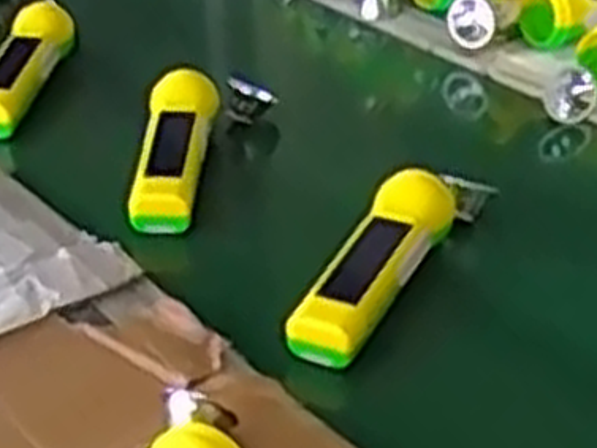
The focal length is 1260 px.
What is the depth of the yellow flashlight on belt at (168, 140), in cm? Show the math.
Edge pixels: (192, 67), (151, 235)
Actual span ≈ 12.1 cm
Apparent span = √((192 − 151)² + (235 − 67)²) = 173 px
Distance = focal length × actual span ÷ apparent span = 1260 × 12.1 ÷ 173 = 88.1 cm
